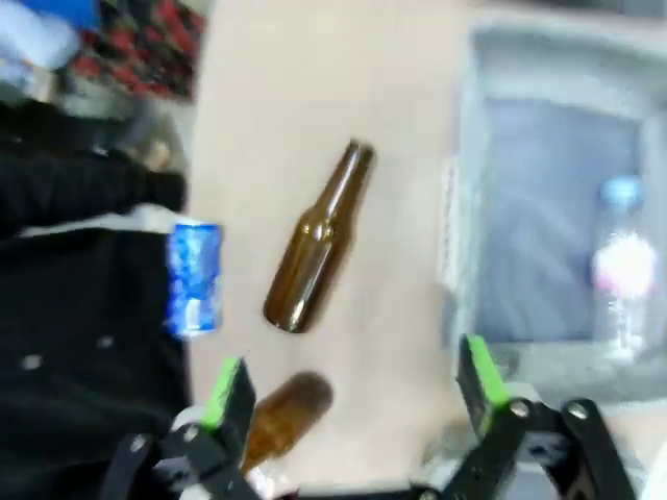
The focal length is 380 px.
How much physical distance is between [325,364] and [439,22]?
38.4cm

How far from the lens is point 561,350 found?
295mm

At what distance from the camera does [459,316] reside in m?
0.233

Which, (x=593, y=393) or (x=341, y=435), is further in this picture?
(x=341, y=435)

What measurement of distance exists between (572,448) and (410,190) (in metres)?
0.298

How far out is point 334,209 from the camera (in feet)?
1.110

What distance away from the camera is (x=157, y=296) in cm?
50.3

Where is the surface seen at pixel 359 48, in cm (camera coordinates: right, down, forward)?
(2.6, -22.3, 36.3)

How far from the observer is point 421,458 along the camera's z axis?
1.193 ft

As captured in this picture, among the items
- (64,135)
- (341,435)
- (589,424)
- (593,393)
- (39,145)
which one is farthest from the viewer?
(64,135)

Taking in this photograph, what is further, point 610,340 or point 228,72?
point 228,72

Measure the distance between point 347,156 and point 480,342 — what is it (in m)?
0.242

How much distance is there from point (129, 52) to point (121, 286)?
62.9 cm

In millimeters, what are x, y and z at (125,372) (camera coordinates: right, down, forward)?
(-269, 149, 419)

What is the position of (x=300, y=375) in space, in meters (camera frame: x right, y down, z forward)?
(-0.037, 0.130, 0.397)

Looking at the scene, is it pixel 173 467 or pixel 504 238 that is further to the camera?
pixel 504 238

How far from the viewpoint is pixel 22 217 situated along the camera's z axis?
36.5 cm

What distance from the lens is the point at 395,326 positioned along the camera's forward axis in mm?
367

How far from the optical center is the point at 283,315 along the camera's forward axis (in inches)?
13.81

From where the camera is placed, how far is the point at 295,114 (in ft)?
1.281

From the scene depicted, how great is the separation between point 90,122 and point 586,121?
1.937 m

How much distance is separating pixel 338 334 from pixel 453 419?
151mm

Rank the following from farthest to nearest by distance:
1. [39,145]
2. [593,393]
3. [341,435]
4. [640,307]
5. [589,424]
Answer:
[39,145], [341,435], [640,307], [593,393], [589,424]
